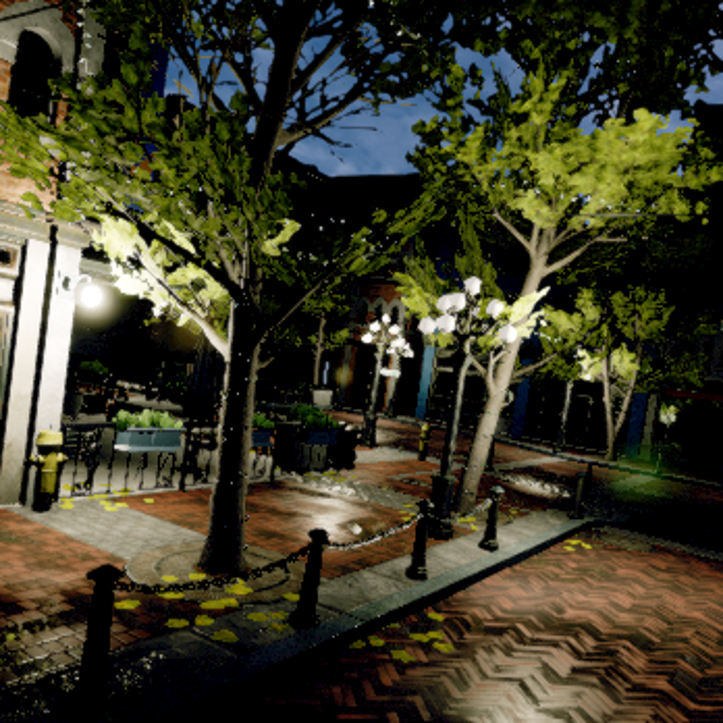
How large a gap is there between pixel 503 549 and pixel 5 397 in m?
6.59

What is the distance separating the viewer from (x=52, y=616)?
17.5 feet

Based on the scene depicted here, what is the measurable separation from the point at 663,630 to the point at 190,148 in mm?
6700

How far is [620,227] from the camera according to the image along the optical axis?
10.0 m

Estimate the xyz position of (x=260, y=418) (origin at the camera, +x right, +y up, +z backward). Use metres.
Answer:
(-1.62, -0.98, -11.10)

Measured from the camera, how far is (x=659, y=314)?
23969mm

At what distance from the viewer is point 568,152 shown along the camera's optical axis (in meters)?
9.12

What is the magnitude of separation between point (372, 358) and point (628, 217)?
81.2 ft

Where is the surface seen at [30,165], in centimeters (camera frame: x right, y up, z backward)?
(-275, 163, -590)

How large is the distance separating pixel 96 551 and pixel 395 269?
92.4 ft

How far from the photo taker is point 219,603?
579cm

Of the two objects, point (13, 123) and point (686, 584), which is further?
point (686, 584)

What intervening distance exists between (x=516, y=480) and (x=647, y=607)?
8.52m

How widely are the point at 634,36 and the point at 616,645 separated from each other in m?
7.81

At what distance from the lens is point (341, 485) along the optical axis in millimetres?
12234

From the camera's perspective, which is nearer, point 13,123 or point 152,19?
point 13,123

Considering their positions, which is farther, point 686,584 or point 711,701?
point 686,584

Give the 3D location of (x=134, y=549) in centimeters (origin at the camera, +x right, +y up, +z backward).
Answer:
(-237, -201, -711)

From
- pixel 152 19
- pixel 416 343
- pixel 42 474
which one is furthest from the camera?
pixel 416 343

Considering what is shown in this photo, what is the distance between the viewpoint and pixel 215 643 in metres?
5.10

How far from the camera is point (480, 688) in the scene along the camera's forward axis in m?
5.12

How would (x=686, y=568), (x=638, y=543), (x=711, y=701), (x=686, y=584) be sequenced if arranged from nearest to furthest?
(x=711, y=701) < (x=686, y=584) < (x=686, y=568) < (x=638, y=543)

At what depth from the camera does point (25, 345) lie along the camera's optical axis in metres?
8.21
